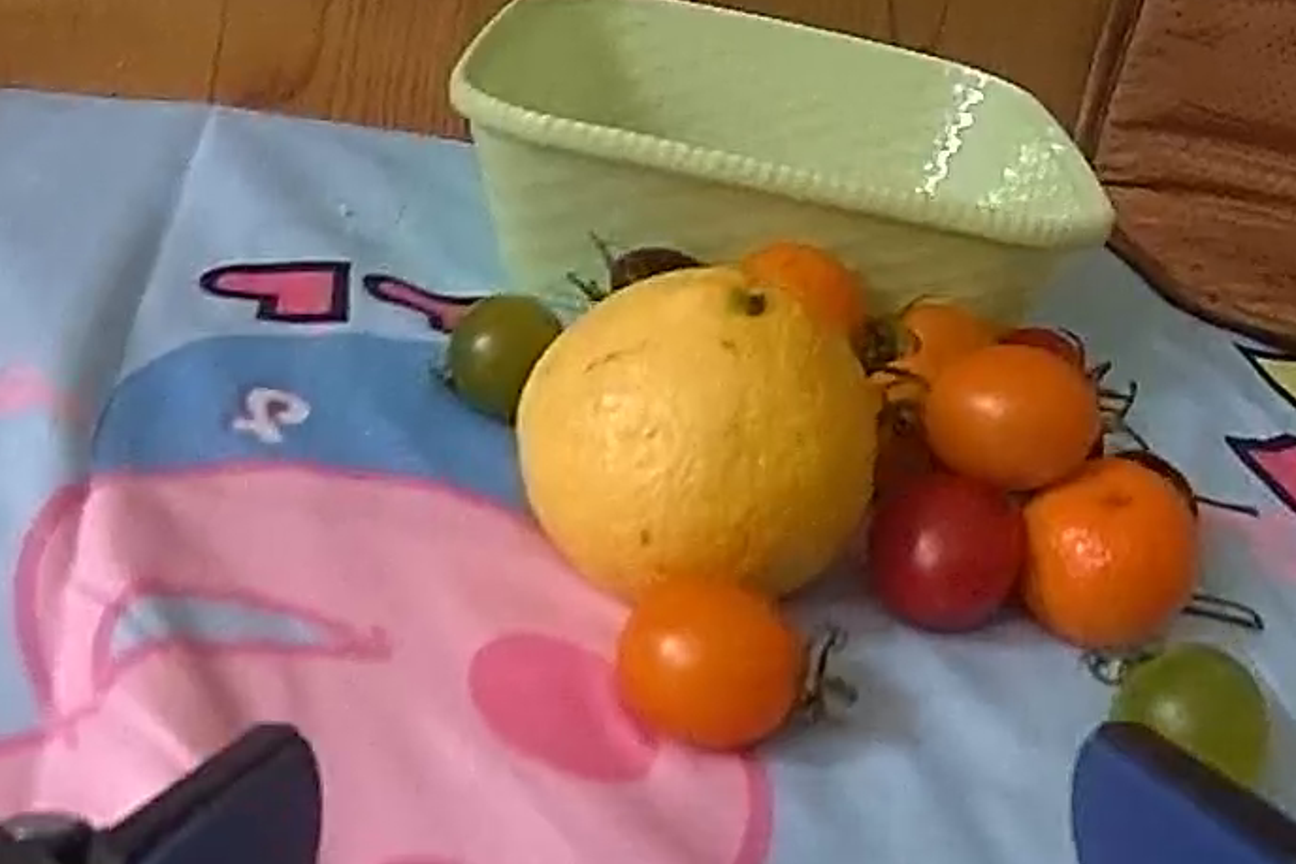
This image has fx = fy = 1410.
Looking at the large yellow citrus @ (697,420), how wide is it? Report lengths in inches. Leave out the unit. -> 2.5
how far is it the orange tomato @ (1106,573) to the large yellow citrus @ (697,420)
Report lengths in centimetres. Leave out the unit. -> 8.7
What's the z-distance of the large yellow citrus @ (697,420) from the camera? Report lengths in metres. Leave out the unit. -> 0.238
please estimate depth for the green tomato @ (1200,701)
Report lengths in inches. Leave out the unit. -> 9.1
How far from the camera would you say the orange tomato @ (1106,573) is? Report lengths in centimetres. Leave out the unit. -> 26.3
